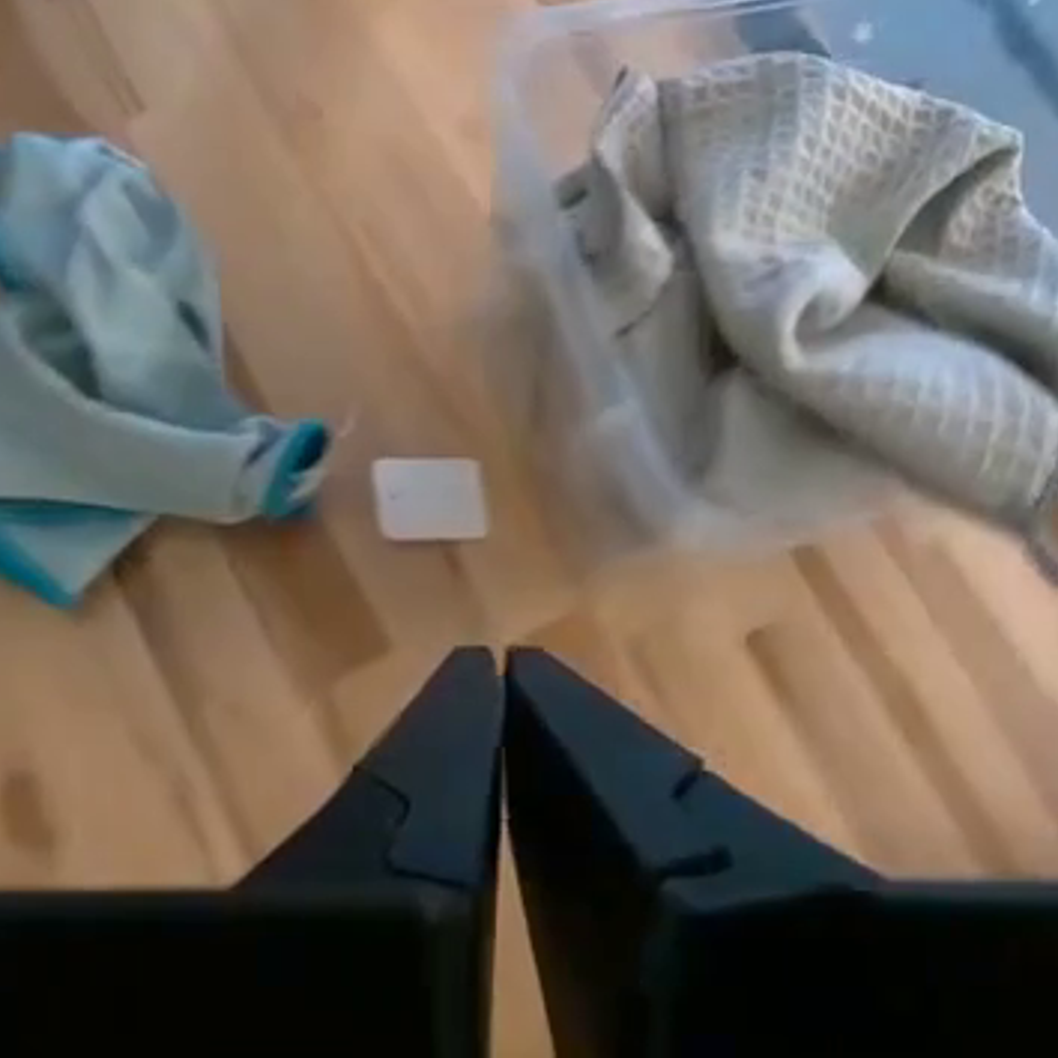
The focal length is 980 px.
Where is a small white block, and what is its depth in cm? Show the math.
Location: (428, 500)
Edges: (375, 500), (485, 500)
Apparent size = 485 - 375 = 110 px
Real size: about 4.8 cm
Distance = focal length * real size / apparent size = 980 * 4.8 / 110 = 42.8 cm
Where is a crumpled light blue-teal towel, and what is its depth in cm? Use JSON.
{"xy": [88, 375], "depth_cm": 33.4}
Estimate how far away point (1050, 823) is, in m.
0.416
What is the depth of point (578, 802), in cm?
7.5
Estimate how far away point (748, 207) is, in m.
0.304
